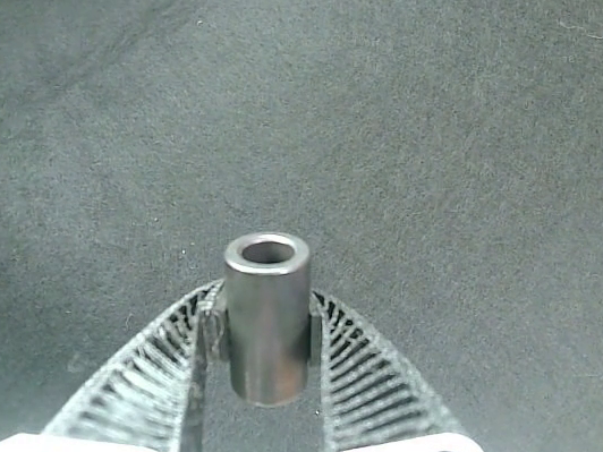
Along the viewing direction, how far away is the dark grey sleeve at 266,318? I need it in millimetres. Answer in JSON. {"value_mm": 115}
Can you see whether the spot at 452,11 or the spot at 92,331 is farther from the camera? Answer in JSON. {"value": "spot at 452,11"}
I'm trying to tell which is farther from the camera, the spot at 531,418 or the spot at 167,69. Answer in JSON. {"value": "spot at 167,69"}
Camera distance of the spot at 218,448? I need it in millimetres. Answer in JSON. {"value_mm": 208}
